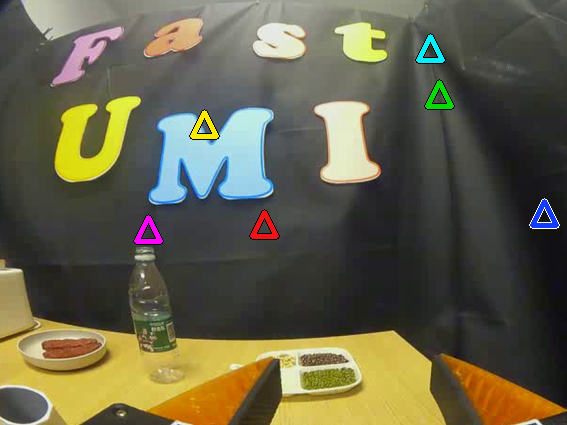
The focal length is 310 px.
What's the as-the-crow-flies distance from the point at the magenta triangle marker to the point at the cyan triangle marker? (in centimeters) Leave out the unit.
105.2
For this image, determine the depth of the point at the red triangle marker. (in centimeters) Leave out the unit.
78.0
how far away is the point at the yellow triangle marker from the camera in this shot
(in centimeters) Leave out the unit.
83.4
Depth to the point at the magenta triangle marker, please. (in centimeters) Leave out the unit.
76.8
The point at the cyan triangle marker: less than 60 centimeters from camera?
no
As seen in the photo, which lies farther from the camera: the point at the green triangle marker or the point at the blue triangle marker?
point at the green triangle marker
